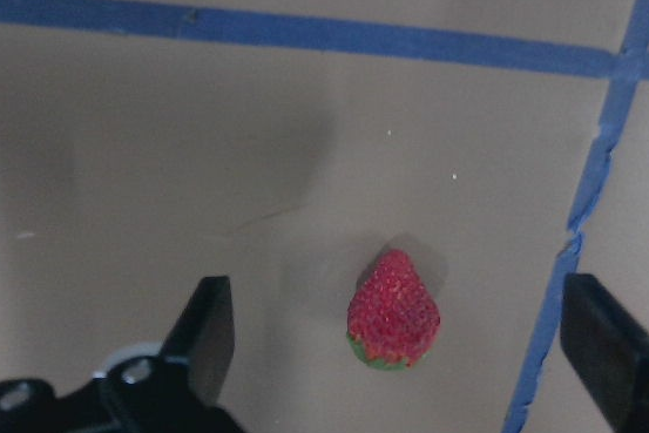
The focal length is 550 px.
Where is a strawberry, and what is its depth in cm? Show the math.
Location: (394, 316)
Endpoints: (364, 362), (420, 280)
Apparent span = √((420 − 364)² + (362 − 280)²) = 99 px
Actual span ≈ 3.3 cm
Distance from the camera = focal length × actual span ÷ apparent span = 550 × 3.3 ÷ 99 = 18.3 cm
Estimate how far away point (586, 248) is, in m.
0.206
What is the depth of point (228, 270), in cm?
19.1
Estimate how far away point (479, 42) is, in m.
0.169
